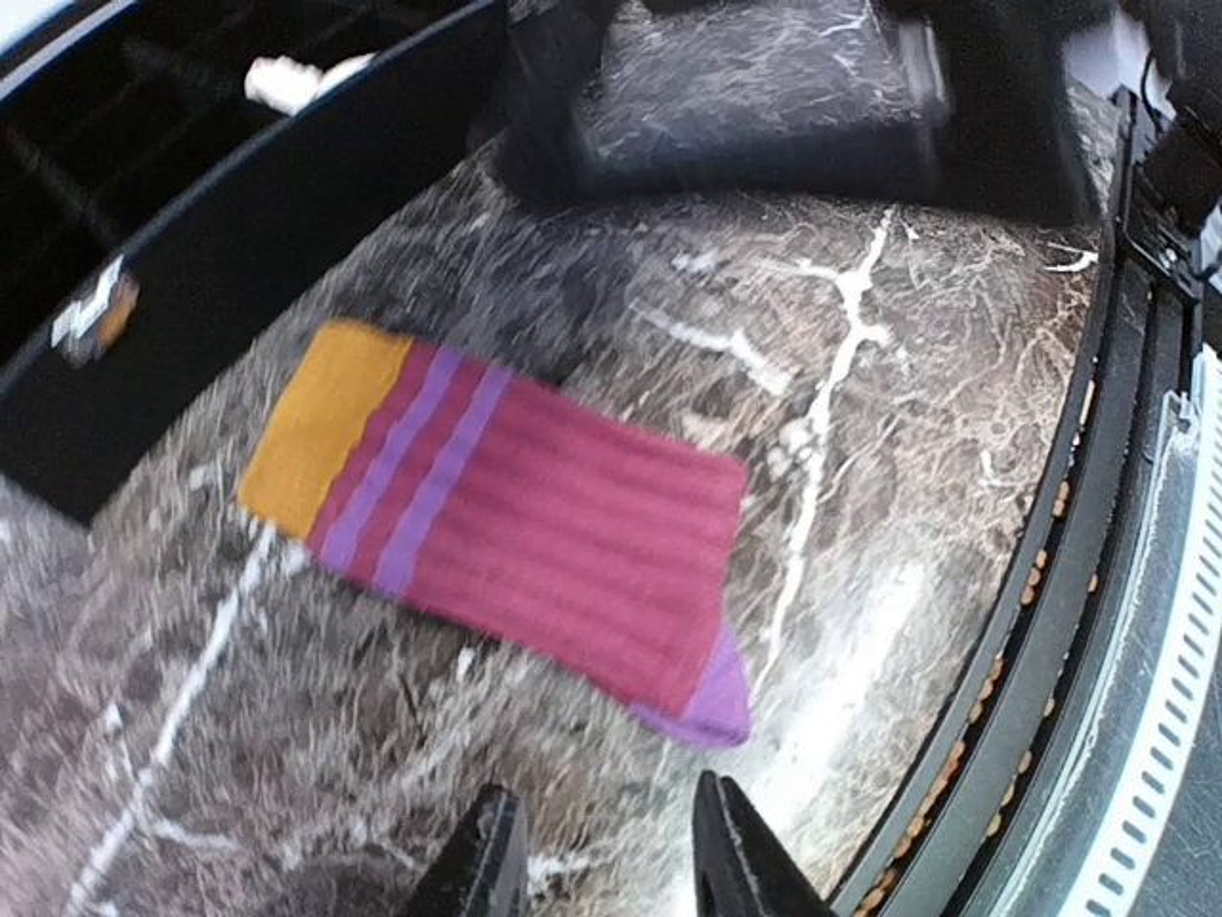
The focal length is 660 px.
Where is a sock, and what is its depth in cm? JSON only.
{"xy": [541, 524], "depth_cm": 19.6}
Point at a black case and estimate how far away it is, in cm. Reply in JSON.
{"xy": [142, 161], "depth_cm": 21.1}
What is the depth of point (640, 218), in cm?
27.2
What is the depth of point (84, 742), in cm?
16.8
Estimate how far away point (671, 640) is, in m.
0.18
